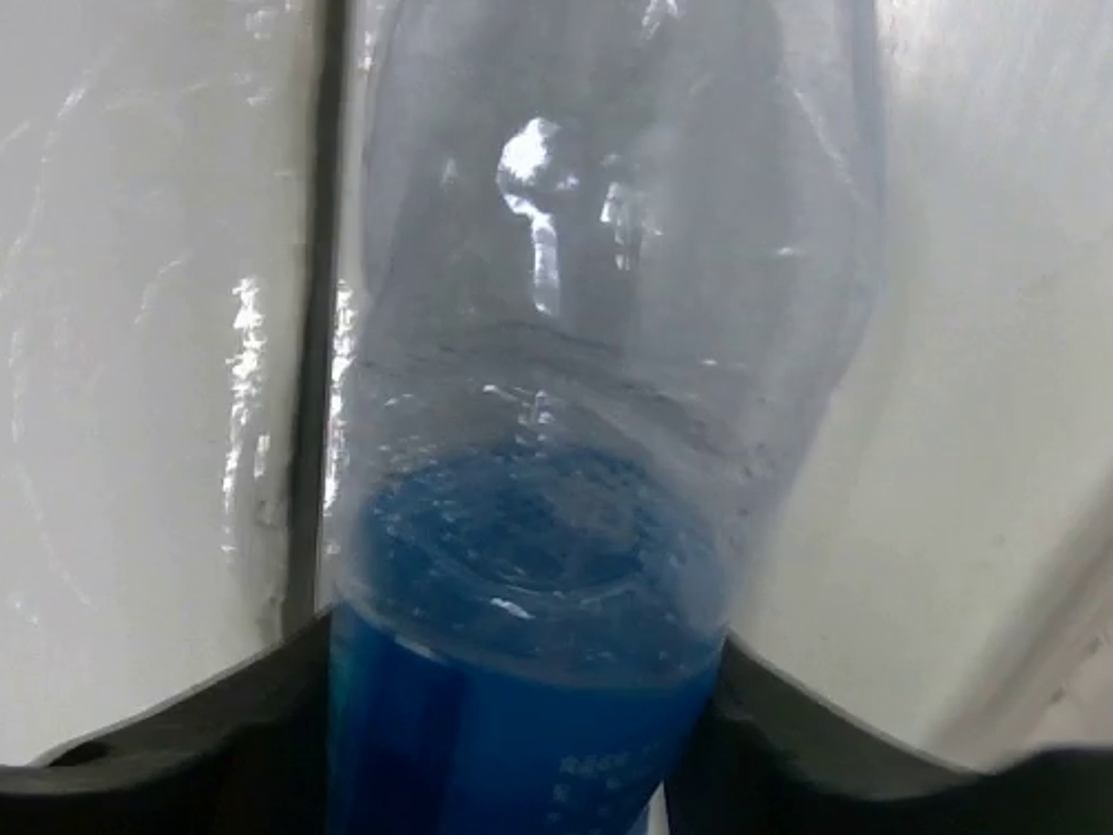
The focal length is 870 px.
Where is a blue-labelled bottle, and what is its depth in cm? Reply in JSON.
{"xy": [620, 204], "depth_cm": 13.7}
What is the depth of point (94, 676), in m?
0.186
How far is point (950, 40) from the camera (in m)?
0.121
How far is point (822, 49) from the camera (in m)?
0.124
